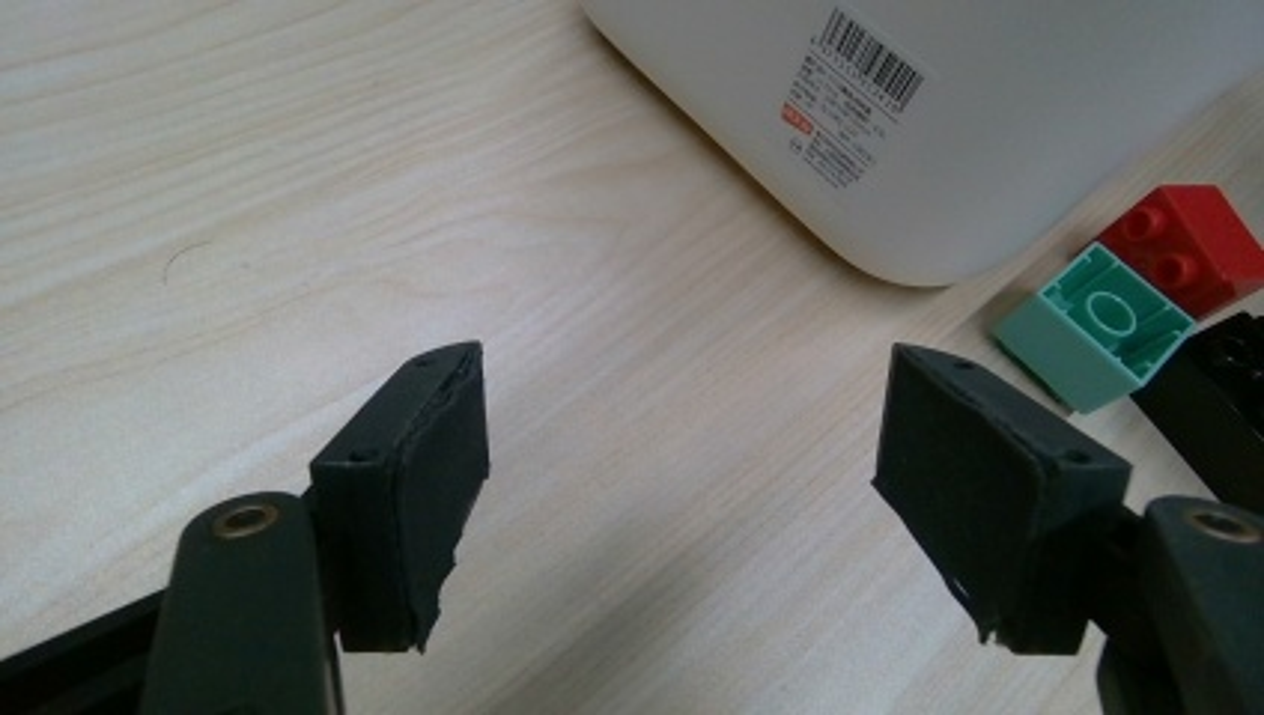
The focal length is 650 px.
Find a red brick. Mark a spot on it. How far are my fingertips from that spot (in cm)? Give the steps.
Where the fingertips would meet: pixel (686, 400), depth ≈ 11.4 cm
Red brick: pixel (1179, 245), depth ≈ 17.0 cm
Ahead = object depth − fingertip depth = 17.0 − 11.4 = 5.6 cm
Right of the fingertips ≈ 13.6 cm
Down from the fingertips ≈ -3.7 cm
Total distance = √(ahead² + right² + down²) = √(5.6² + 13.6² + (-3.7)²) = 15.2 cm
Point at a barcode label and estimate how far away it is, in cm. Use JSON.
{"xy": [857, 90], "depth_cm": 13.9}
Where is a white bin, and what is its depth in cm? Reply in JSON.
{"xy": [958, 165], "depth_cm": 13.6}
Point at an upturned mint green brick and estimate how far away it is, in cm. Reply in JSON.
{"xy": [1092, 317], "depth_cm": 16.1}
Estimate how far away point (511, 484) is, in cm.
14.1
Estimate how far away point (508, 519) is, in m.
0.137
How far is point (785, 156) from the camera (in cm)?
16.5
